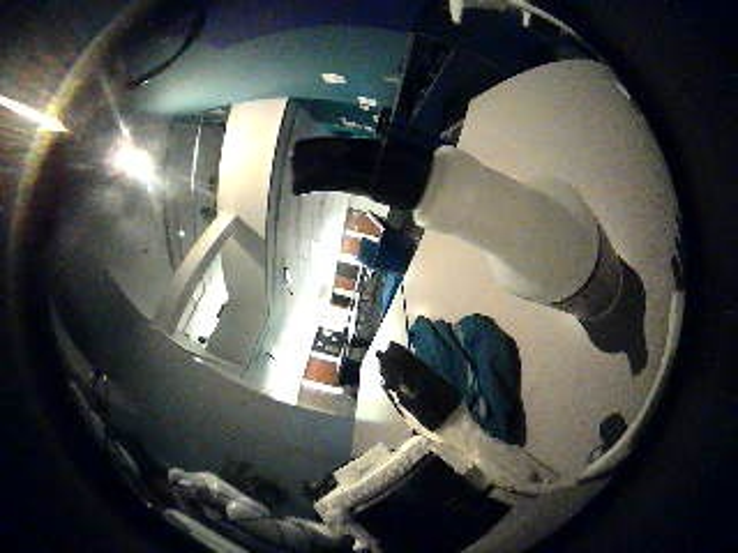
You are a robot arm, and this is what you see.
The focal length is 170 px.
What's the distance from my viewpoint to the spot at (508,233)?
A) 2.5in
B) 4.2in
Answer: A
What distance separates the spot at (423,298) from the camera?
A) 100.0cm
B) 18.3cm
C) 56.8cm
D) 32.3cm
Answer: C
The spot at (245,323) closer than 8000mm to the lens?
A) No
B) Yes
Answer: B
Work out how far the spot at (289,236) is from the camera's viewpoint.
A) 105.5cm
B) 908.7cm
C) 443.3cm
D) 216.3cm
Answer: C
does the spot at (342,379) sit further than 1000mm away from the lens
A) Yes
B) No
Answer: A
